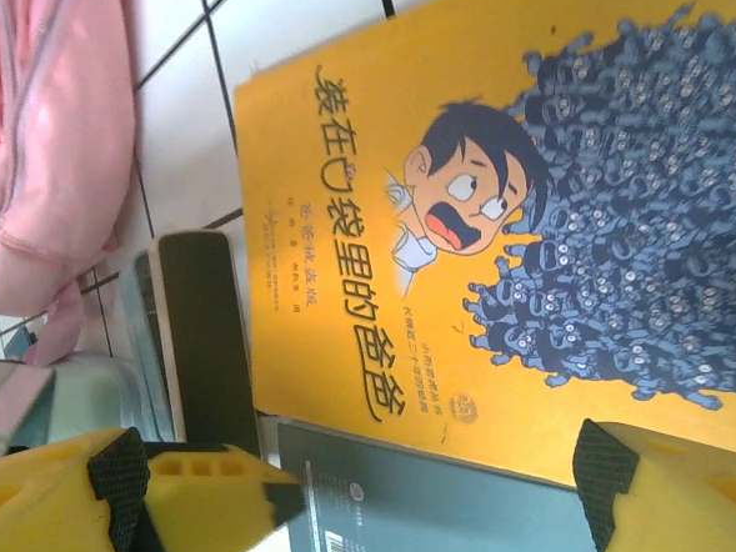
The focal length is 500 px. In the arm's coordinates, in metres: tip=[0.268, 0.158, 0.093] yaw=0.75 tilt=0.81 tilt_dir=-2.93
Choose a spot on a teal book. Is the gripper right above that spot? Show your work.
Teal book: at (449, 515)
Where the gripper would land: (513, 372)
Offset right in the image ~ -0.024 m
Offset up in the image ~ -0.055 m
Image right, in the arm's axes = (cos(yaw), sin(yaw)) = (cos(0.75), sin(0.75)) = (0.732, 0.682)
Image up, in the arm's axes = (-sin(yaw), cos(yaw)) = (-0.682, 0.732)
Move = offset right * image right + offset up * image up = -0.024 * (0.732, 0.682) + (-0.055) * (-0.682, 0.732) = (0.020, -0.057) m
Goal = tip + move = (0.268, 0.158) + (0.020, -0.057) = (0.288, 0.101) m
Length of the move = sqrt(0.020**2 + (-0.057)**2) = 0.060 m
Lined up (within 0.02 m)? 0.060 >= 0.02, so no
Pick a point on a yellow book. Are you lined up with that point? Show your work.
Yellow book: at (449, 215)
Where the gripper would land: (513, 372)
Offset right in the image ~ -0.021 m
Offset up in the image ~ 0.045 m
Image right, in the arm's axes = (cos(yaw), sin(yaw)) = (cos(0.75), sin(0.75)) = (0.732, 0.682)
Image up, in the arm's axes = (-sin(yaw), cos(yaw)) = (-0.682, 0.732)
Move = offset right * image right + offset up * image up = -0.021 * (0.732, 0.682) + 0.045 * (-0.682, 0.732) = (-0.046, 0.019) m
Goal = tip + move = (0.268, 0.158) + (-0.046, 0.019) = (0.222, 0.177) m
Length of the move = sqrt((-0.046)**2 + 0.019**2) = 0.050 m
Lined up (within 0.02 m)? 0.050 >= 0.02, so no
